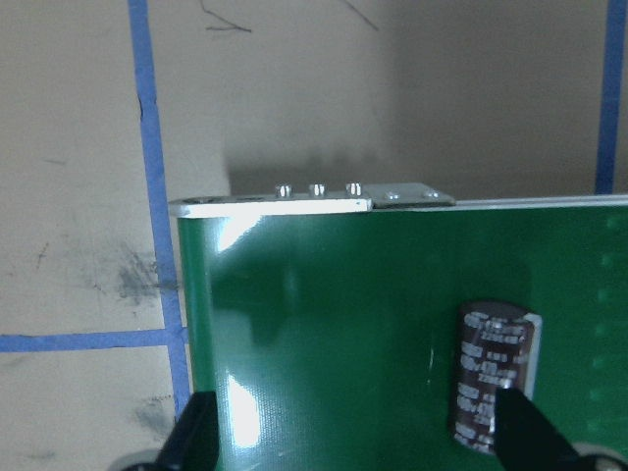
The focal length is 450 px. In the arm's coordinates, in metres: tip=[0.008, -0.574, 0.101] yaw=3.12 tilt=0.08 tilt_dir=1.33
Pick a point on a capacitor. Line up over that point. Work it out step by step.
Capacitor: pixel (497, 331)
Spot straight below the gripper: (346, 351)
Error right in the picture ~ 0.063 m
Error up in the picture ~ 0.012 m
Picture right, in the arm's axes = (cos(yaw), sin(yaw)) = (cos(3.12), sin(3.12)) = (-1.000, 0.022)
Picture up, in the arm's axes = (-sin(yaw), cos(yaw)) = (-0.022, -1.000)
Move = error right * picture right + error up * picture up = 0.063 * (-1.000, 0.022) + 0.012 * (-0.022, -1.000) = (-0.063, -0.011) m
Goal = tip + move = (0.008, -0.574) + (-0.063, -0.011) = (-0.055, -0.585) m
Length of the move = sqrt((-0.063)**2 + (-0.011)**2) = 0.064 m
Lined up before moving (within 0.02 m)? 0.064 >= 0.02, so no
